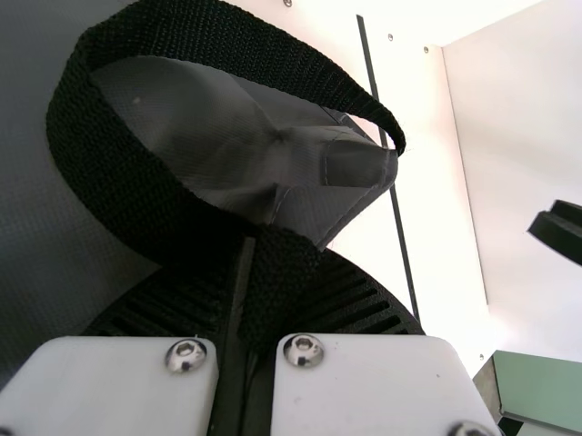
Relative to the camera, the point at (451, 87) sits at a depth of 80 centimetres.
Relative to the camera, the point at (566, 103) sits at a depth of 65 centimetres.
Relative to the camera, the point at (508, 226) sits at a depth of 75 centimetres.
